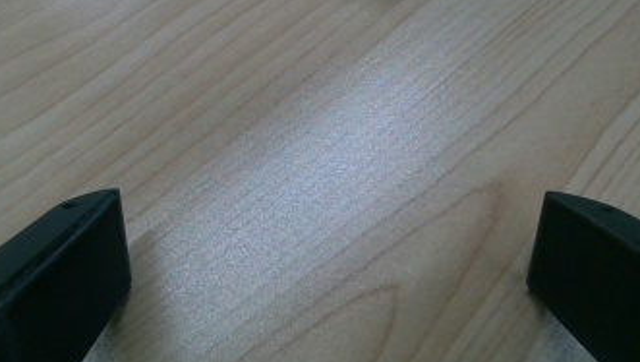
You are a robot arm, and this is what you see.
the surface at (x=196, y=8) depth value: 137 mm
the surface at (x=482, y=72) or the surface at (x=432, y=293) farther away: The surface at (x=482, y=72)
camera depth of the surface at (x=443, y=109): 126 mm
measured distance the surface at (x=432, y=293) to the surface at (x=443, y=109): 54 mm
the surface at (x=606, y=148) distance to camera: 123 mm
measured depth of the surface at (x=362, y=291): 100 mm
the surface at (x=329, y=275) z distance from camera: 101 mm
